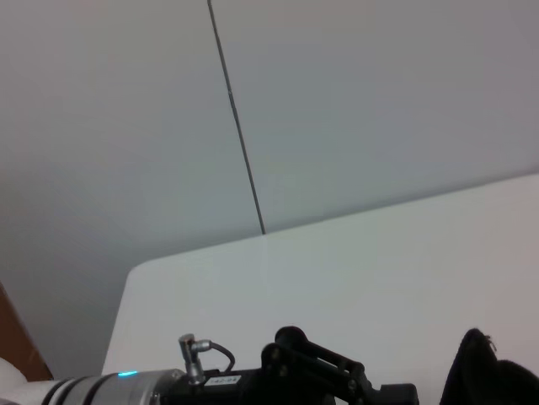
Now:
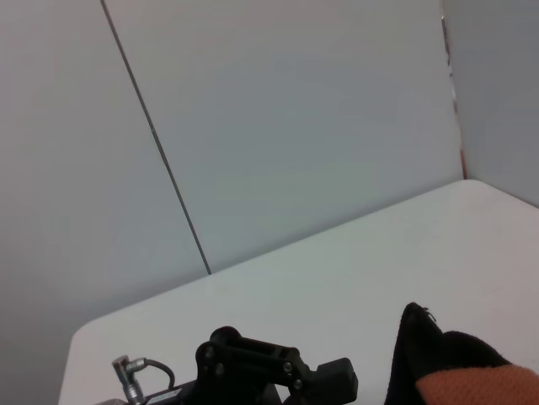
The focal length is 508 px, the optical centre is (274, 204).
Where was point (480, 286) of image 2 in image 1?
out of view
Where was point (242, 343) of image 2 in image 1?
[307, 348]
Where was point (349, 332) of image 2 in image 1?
[399, 321]
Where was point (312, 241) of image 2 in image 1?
[369, 217]
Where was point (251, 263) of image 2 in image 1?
[306, 230]
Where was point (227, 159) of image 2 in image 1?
[297, 124]
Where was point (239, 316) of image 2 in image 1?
[290, 286]
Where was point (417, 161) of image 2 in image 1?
[493, 148]
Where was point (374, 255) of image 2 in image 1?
[433, 242]
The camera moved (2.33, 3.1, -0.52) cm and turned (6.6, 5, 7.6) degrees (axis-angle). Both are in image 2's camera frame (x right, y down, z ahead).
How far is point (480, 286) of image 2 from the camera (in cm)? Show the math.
In image 1: out of view, so can't triangulate
Depth ≈ 50.0 cm
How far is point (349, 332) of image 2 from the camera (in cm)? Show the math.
In image 1: (399, 321)
Lens distortion: small
Without the rotation = (399, 321) rotated by (-6.6, -5, -7.6) degrees = (374, 366)
Parallax in y = 366 - 332 = 34 px
Pixels from centre = 366 - 204 = 162 px
Depth = (focal length × move down - pixels from centre × move ahead) / parallax = (508 × 3.1 - 162 × (-0.52)) / 34 = (1574.8 - (-84.24)) / 34 = 1659.04 / 34 = 48.8 cm
